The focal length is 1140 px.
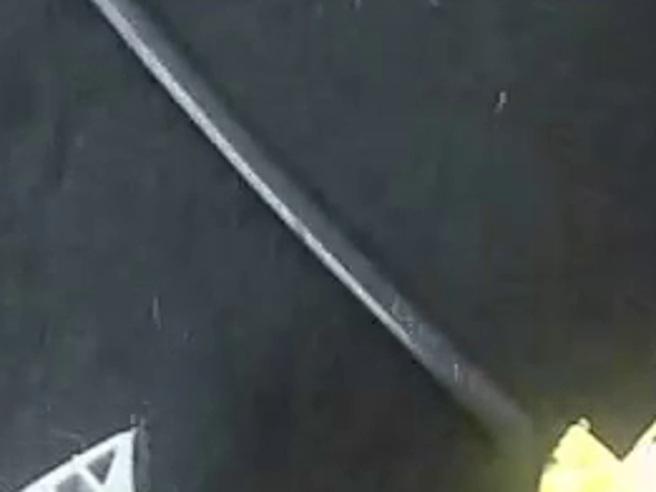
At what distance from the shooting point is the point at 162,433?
0.155m

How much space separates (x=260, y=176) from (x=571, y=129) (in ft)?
0.151

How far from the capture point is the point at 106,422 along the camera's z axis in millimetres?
154

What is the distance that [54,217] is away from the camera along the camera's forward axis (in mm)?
157

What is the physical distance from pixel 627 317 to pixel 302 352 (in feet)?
0.155

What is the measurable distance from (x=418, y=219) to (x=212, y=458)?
4.5 centimetres

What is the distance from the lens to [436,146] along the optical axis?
0.166m

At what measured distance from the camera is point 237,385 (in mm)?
157

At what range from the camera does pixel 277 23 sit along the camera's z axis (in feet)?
0.543

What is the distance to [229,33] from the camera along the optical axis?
6.47 inches

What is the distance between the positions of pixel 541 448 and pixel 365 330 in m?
0.030

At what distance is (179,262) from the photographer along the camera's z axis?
15.8 centimetres

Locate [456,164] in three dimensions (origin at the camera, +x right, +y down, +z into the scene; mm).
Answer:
(18, -12, 166)

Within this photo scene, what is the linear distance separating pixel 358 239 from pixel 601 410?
0.139 ft

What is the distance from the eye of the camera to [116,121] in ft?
0.525

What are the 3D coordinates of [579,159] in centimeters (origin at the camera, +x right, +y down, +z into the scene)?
(3.6, -1.2, 16.9)

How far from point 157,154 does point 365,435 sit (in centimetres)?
4.9

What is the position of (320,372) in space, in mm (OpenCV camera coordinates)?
(-1, 18, 159)
